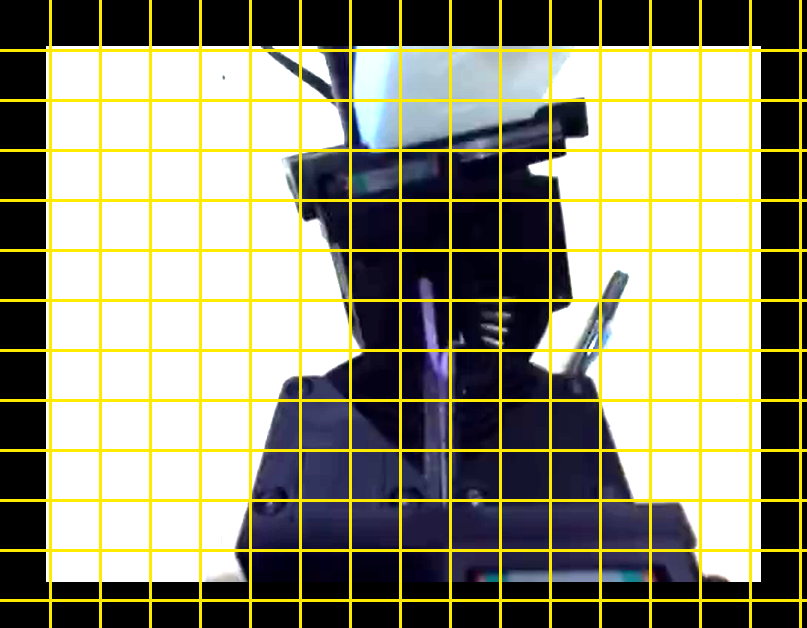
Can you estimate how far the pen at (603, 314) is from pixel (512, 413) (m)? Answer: 0.203
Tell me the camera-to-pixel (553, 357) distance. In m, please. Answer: 0.330
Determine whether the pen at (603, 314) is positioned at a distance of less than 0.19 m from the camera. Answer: no
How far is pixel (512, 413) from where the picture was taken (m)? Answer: 0.155
